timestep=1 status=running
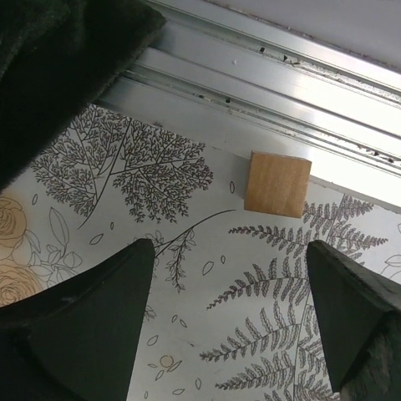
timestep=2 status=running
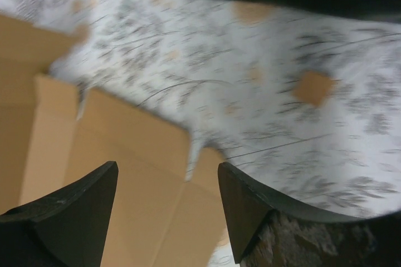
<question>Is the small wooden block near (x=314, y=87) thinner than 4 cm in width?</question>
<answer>yes</answer>
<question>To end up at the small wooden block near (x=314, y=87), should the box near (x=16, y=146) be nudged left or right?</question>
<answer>right</answer>
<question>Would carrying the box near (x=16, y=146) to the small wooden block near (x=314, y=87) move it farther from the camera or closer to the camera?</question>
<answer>closer</answer>
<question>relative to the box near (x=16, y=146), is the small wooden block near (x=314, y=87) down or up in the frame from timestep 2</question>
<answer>up</answer>
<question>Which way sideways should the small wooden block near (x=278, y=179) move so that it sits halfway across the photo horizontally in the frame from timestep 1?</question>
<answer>left</answer>
